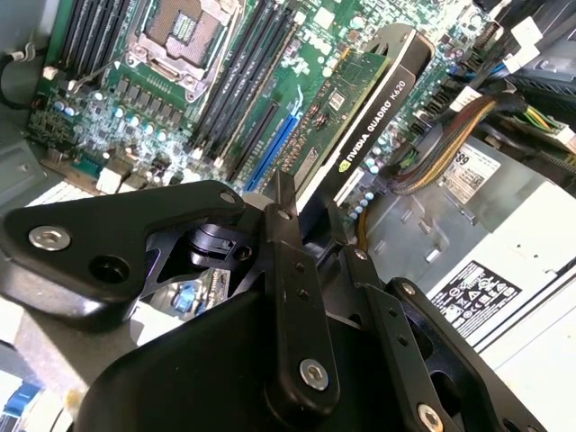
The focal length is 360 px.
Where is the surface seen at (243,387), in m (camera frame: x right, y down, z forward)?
(-0.008, 0.030, 0.063)

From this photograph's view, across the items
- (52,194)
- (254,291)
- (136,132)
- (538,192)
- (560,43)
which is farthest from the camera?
(136,132)

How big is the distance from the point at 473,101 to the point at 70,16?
328 mm

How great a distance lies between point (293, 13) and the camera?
0.29m

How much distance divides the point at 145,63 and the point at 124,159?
94 millimetres

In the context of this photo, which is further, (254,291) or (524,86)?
(524,86)

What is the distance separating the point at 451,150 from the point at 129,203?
0.25 metres

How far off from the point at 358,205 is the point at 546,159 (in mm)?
163

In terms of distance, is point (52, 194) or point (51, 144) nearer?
point (52, 194)

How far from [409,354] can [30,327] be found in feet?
0.25

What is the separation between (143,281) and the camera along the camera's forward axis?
6.8cm

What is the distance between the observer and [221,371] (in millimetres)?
63

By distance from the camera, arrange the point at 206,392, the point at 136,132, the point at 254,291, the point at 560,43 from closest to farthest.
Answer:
the point at 206,392 → the point at 254,291 → the point at 560,43 → the point at 136,132

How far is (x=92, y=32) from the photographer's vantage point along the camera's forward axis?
0.961 ft

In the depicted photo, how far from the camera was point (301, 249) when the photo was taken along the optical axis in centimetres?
10.6

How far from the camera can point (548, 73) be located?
253 mm

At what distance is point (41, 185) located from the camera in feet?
0.97

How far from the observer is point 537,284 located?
0.24 m

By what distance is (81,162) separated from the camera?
34.0cm

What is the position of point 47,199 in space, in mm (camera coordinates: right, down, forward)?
(-197, -13, 289)

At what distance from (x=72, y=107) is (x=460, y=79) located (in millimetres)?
345

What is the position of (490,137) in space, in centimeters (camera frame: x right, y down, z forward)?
(17.4, -6.7, 30.2)

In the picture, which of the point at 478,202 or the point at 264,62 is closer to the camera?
the point at 478,202
